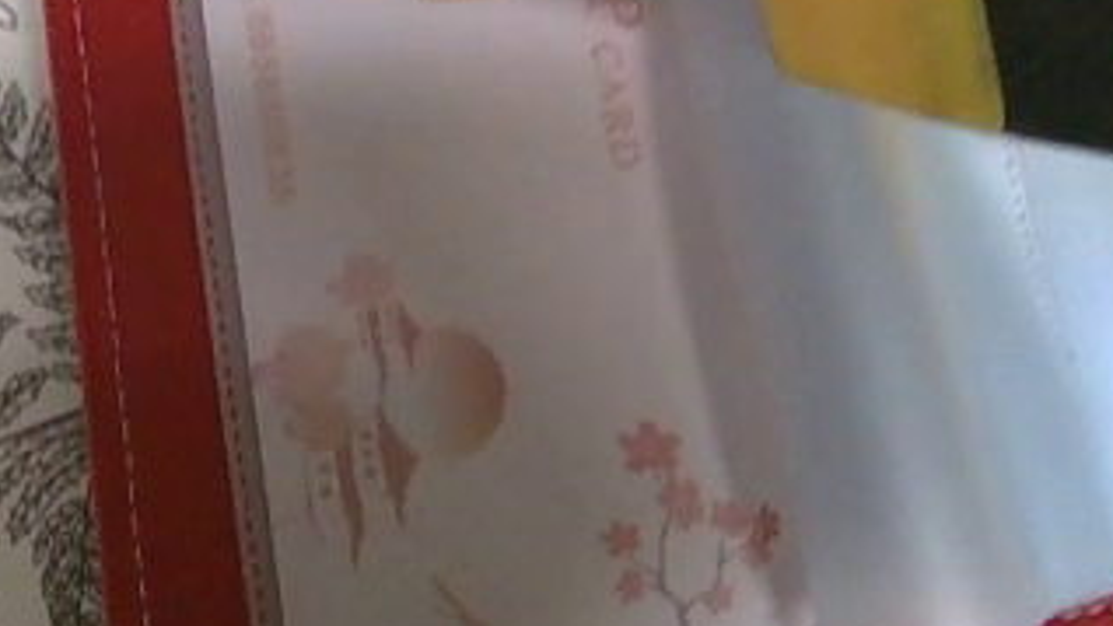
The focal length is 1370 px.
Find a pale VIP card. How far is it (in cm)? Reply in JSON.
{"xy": [519, 508], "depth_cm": 13.4}
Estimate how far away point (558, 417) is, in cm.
13.7
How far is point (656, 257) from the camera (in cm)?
14.3
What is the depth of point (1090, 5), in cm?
9.1
